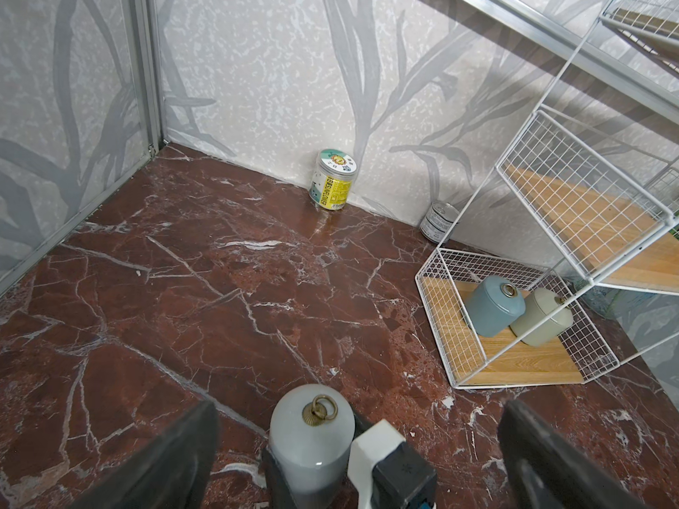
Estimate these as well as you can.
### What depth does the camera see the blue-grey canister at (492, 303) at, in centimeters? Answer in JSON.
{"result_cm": 43.9}

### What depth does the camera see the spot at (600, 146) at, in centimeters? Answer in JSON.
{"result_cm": 54.4}

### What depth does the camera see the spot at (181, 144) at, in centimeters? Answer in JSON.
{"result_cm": 59.9}

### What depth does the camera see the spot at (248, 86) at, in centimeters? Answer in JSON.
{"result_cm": 53.0}

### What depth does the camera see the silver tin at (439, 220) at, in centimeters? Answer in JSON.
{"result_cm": 61.3}

